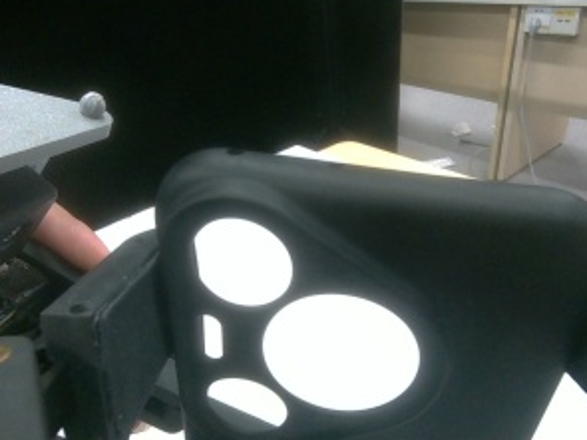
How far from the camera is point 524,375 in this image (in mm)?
79

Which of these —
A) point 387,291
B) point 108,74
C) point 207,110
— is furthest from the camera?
point 207,110

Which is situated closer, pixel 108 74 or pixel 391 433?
pixel 391 433

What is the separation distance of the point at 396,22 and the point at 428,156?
880 millimetres

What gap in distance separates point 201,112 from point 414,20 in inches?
40.71

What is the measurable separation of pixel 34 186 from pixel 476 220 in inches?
4.08

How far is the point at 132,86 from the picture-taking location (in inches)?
43.27

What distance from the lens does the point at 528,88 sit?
1522 mm

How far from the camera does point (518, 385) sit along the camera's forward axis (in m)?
0.08

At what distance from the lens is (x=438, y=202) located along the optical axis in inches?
2.83

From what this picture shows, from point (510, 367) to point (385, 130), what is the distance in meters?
1.49

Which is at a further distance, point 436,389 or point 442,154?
point 442,154

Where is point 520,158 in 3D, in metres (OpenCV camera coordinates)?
(0.951, -0.259, 1.755)

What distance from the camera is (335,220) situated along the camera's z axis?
7.4 cm

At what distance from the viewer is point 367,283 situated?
0.07 metres

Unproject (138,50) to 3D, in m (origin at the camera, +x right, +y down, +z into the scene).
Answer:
(-0.383, -0.420, 1.087)

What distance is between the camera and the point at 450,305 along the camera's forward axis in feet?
0.25
